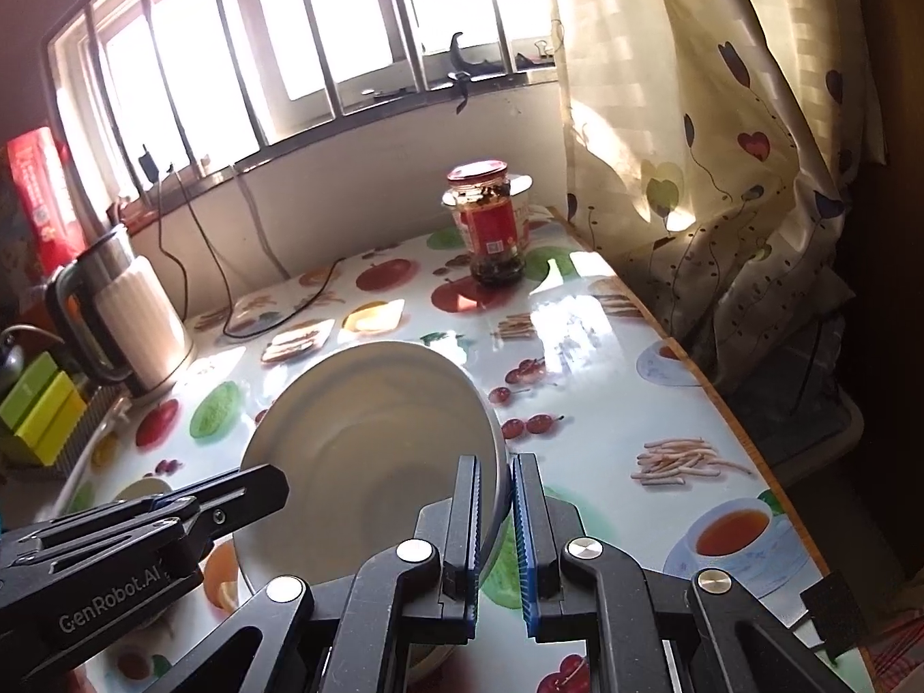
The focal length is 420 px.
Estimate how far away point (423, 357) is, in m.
0.149
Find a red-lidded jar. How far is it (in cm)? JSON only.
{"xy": [477, 185], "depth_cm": 40.0}
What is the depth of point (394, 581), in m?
0.067
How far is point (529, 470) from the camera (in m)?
0.110
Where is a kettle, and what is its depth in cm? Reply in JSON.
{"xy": [128, 335], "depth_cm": 40.5}
